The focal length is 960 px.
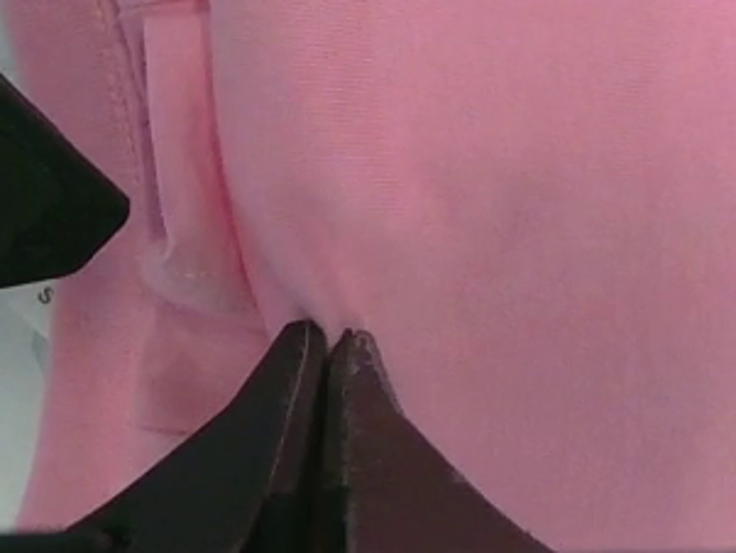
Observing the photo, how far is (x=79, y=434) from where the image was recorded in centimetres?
16.8

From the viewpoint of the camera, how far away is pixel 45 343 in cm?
16.9

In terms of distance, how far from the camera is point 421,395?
153 mm

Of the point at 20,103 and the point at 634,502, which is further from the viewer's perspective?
the point at 634,502

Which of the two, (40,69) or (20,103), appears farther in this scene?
(40,69)

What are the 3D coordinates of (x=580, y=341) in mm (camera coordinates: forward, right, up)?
(153, 34, -10)

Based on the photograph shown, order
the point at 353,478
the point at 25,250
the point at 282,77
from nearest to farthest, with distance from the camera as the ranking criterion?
the point at 353,478 → the point at 25,250 → the point at 282,77

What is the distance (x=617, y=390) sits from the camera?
15.5cm

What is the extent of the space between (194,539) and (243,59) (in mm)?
88

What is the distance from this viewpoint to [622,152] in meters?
0.15

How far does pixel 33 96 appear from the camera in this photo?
6.26 inches

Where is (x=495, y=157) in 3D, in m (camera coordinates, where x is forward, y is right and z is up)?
(0.148, 0.020, 0.019)

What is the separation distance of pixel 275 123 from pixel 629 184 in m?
0.06

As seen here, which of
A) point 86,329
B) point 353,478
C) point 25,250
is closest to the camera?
point 353,478

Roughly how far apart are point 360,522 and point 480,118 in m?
0.08

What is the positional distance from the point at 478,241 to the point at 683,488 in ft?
0.18

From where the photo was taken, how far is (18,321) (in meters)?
0.17

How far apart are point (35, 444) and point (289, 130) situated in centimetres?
7.4

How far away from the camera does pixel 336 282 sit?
0.15 meters

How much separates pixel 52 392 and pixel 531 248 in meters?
0.09

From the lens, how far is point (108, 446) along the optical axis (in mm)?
167

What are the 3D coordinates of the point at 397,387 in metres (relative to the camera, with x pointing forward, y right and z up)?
(0.153, 0.005, -0.017)
